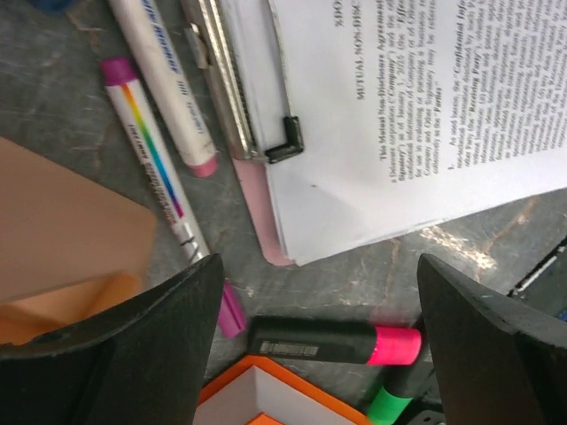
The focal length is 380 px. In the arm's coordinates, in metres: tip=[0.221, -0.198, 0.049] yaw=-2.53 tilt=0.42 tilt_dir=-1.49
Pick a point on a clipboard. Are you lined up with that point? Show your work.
Clipboard: at (205, 31)
Where the gripper would land: (302, 215)
Gap right in the image ≈ -0.032 m
Gap up in the image ≈ 0.080 m
Image right, in the arm's axes = (cos(yaw), sin(yaw)) = (cos(-2.53), sin(-2.53)) = (-0.819, -0.574)
Image up, in the arm's axes = (-sin(yaw), cos(yaw)) = (0.574, -0.819)
Move = gap right × image right + gap up × image up = -0.032 × (-0.819, -0.574) + 0.080 × (0.574, -0.819) = (0.072, -0.047) m
New position = tip + move = (0.221, -0.198) + (0.072, -0.047) = (0.293, -0.245) m
Length of the move = √(0.072² + (-0.047)²) = 0.086 m
Lined up (within 0.02 m)? 0.086 ≥ 0.02, so no
